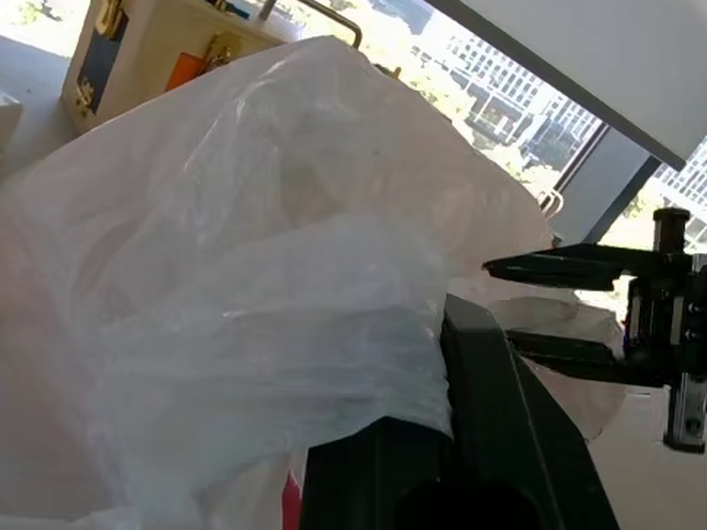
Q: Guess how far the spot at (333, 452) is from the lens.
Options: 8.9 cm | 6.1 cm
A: 6.1 cm
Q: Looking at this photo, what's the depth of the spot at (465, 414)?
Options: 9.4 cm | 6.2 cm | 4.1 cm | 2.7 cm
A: 6.2 cm
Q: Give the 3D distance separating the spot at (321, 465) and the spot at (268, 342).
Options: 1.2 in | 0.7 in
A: 0.7 in
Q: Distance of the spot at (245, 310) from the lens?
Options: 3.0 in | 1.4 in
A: 3.0 in
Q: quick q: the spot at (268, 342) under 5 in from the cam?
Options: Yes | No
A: Yes
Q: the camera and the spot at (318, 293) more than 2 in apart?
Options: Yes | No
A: Yes
